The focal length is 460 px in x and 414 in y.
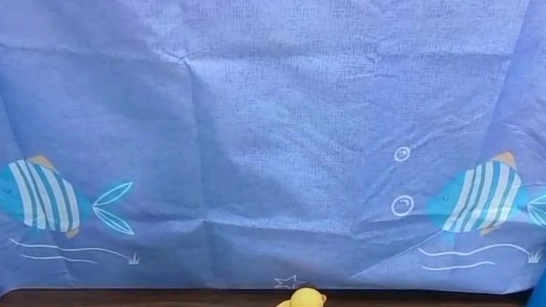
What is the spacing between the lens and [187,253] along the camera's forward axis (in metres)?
0.697

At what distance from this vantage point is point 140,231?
0.665 m

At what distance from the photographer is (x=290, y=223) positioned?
643mm

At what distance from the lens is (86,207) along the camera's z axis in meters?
0.637

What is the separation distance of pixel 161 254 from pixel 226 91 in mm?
308

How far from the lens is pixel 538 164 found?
63.6 cm

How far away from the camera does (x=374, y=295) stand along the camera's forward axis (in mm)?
764

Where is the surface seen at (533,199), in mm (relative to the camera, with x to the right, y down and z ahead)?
(370, 72, 653)

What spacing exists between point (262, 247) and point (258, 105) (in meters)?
0.236

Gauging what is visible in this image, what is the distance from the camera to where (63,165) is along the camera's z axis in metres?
0.613

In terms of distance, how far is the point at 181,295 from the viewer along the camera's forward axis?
74.3 cm

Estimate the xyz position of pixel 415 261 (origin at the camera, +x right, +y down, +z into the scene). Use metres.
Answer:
(0.218, 0.181, 0.687)

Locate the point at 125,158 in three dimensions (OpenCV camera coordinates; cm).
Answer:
(-19.0, 0.9, 61.1)

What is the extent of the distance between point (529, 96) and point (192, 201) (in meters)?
0.465

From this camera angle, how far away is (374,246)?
65.8 cm
